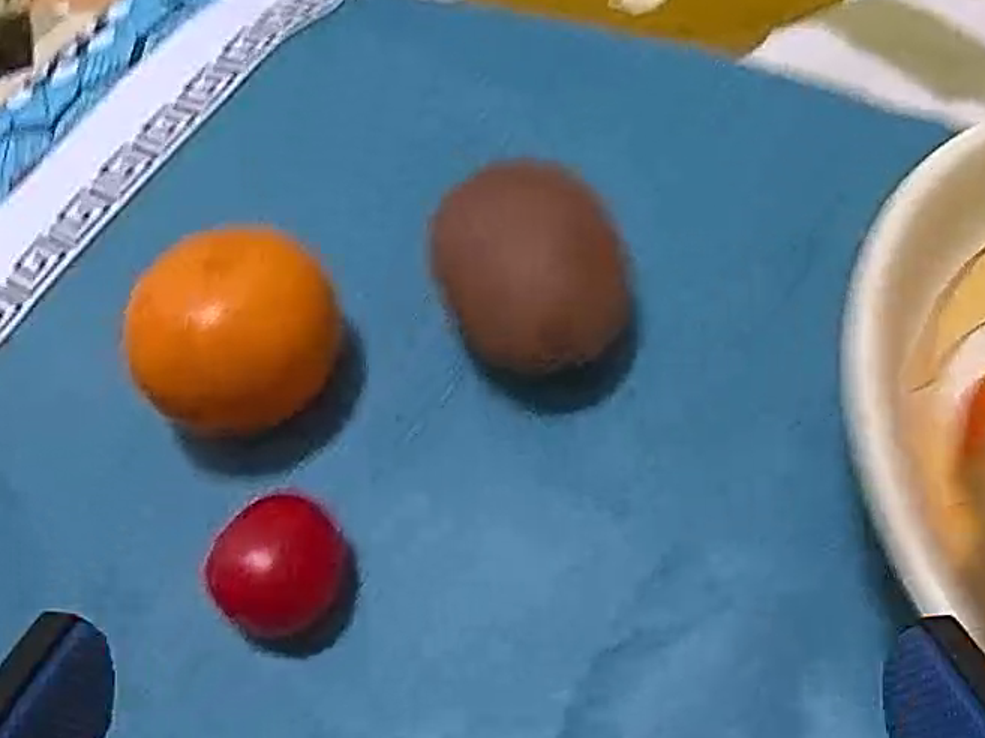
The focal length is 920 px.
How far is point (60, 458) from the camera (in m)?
0.256
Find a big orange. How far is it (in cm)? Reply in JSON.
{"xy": [234, 320], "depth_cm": 21.7}
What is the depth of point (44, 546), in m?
0.239
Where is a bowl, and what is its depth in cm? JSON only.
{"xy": [942, 299], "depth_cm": 21.7}
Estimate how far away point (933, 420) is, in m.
0.203
